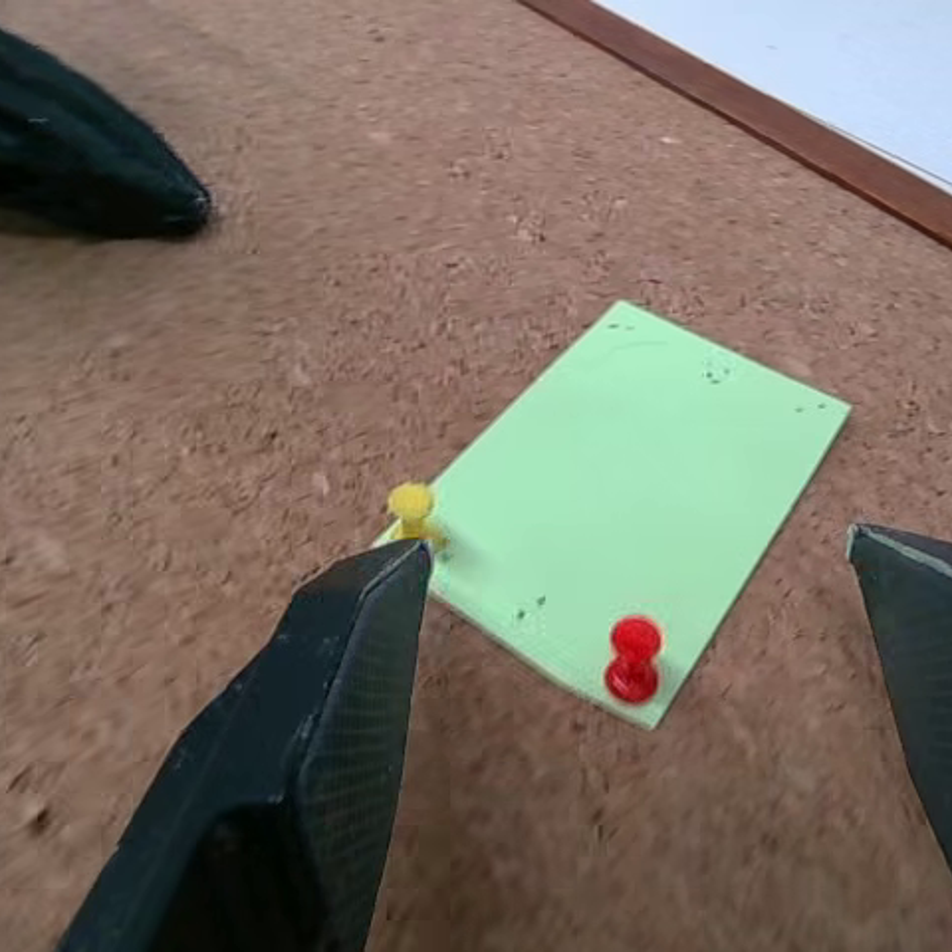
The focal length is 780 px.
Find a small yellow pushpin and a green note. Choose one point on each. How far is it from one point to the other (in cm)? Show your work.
Small yellow pushpin: pixel (411, 500), depth: about 11.5 cm
Green note: pixel (631, 486), depth: about 13.5 cm
Gap across the image: about 3.4 cm
Depth gap = 13.5 - 11.5 = 2.0 cm
Straight-line distance = sqrt(gap across the image^2 + depth gap^2) = sqrt(3.4^2 + 2.0^2) = 3.9 cm
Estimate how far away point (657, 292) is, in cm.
16.8
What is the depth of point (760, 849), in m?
0.100
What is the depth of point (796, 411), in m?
0.149
